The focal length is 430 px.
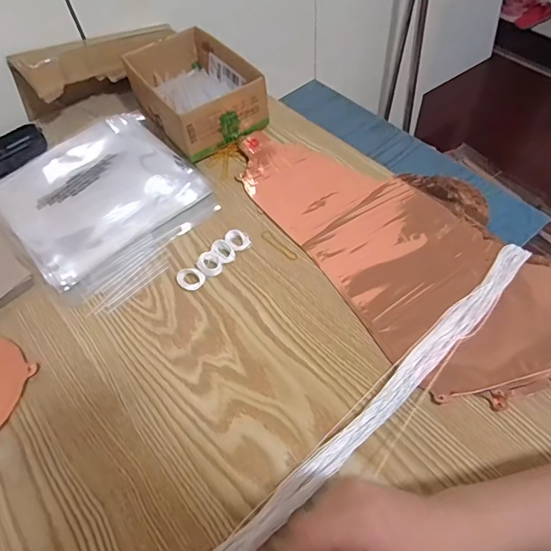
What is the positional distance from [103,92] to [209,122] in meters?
0.275

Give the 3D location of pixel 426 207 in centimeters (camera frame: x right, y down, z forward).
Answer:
(16.7, -7.5, 47.5)

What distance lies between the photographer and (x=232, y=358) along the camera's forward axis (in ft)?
1.345

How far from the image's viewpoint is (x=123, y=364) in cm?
41.4

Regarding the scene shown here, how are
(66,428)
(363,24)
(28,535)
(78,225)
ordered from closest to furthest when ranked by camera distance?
(28,535) → (66,428) → (78,225) → (363,24)

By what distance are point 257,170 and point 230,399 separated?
0.961 feet

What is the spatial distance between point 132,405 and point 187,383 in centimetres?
5.2

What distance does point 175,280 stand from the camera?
0.465m

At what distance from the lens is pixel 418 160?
56.0 centimetres

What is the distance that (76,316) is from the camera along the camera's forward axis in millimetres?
447

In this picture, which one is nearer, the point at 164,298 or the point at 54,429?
the point at 54,429

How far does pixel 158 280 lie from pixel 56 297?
110 mm

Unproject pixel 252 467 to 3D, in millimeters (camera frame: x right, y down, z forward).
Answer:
(-19, 157, 353)

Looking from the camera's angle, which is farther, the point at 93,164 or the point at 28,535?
the point at 93,164

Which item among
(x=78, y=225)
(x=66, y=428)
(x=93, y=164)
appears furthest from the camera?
(x=93, y=164)

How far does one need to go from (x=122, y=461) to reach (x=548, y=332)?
15.62 inches

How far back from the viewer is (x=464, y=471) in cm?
34.1

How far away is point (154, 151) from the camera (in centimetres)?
56.7

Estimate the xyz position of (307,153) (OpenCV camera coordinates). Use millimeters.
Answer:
(41, -158, 558)

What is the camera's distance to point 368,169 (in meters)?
0.535

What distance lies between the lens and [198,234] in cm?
49.9

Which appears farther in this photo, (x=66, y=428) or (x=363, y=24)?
(x=363, y=24)

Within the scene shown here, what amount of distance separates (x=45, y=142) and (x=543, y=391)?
662mm
